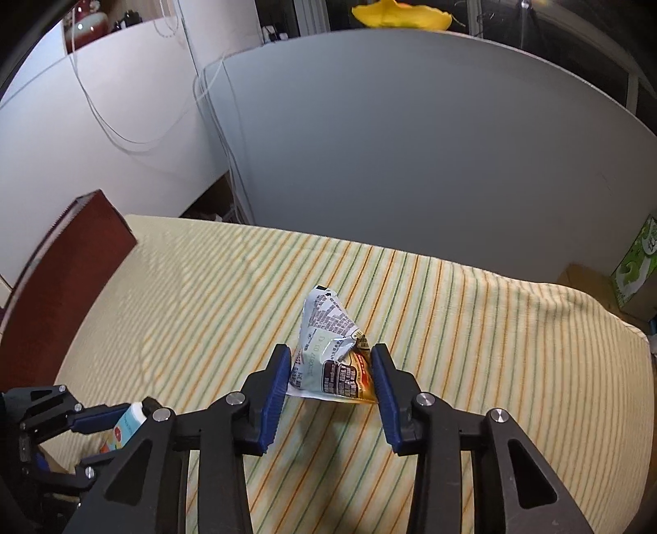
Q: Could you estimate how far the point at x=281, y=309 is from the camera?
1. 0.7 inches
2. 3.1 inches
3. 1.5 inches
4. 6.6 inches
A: 4
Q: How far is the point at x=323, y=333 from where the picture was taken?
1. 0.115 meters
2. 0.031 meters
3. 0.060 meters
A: 1
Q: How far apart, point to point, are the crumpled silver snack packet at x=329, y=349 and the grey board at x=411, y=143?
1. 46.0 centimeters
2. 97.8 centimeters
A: 1
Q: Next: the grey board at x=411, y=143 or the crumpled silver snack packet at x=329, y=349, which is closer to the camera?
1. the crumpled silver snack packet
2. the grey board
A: 1
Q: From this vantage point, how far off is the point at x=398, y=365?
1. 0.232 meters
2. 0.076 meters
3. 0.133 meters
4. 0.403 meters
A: 3
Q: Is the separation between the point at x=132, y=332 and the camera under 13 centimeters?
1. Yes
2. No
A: 2
